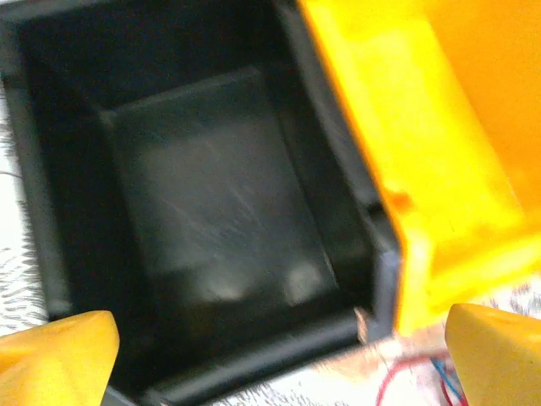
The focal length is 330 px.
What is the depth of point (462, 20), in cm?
19.6
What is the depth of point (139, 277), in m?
0.177
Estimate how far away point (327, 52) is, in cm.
12.4
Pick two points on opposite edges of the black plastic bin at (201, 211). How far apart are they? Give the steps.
True size ≈ 12.1 cm
Edge pixels: (32, 218), (357, 154)
Apparent size = √((357 − 32)² + (218 − 154)²) = 331 px
